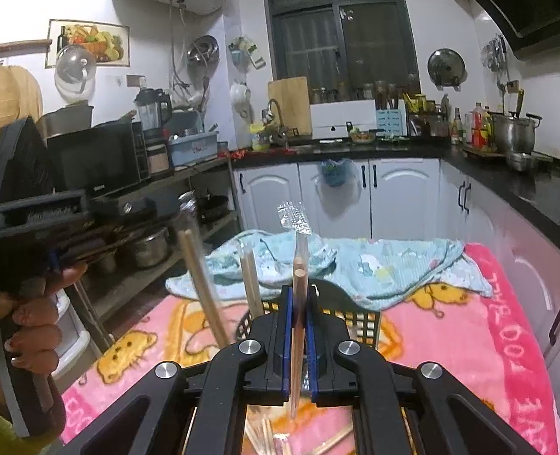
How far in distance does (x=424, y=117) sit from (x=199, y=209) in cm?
161.7

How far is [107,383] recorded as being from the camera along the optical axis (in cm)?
35.4

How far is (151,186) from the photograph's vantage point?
1049 millimetres

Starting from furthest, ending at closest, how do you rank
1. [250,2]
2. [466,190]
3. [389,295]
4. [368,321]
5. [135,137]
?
[250,2]
[135,137]
[466,190]
[389,295]
[368,321]

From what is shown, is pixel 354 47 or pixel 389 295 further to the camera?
pixel 354 47

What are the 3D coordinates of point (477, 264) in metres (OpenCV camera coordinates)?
(0.481, 0.091, 0.519)

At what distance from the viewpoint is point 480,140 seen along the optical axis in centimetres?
118.7

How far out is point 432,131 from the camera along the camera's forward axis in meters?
1.536

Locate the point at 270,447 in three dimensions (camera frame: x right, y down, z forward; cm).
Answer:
(-1.7, 27.1, 24.8)

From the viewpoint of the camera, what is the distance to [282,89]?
1875mm

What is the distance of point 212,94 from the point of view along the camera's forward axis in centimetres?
179.4

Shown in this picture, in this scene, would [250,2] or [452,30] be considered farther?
[250,2]

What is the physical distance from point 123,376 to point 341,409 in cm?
38.3

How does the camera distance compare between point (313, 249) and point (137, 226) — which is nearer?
point (137, 226)

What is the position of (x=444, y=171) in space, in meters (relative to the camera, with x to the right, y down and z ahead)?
(0.861, -0.296, 1.195)

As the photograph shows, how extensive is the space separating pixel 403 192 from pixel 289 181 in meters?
0.669

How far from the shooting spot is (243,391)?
0.067 metres

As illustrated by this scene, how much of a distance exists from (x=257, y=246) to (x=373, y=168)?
953 mm

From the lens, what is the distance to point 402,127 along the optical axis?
1.686 meters

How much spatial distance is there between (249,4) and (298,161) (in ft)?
5.146

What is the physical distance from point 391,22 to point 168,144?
1.852 meters

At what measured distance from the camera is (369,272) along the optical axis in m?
0.557

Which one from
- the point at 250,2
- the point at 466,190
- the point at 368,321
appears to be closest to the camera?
the point at 368,321
